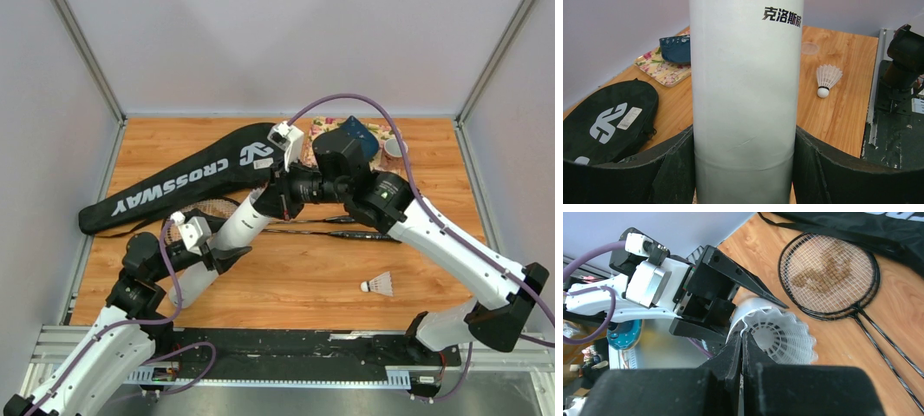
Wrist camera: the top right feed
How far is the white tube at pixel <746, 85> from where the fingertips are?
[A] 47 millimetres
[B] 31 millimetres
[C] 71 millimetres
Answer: C
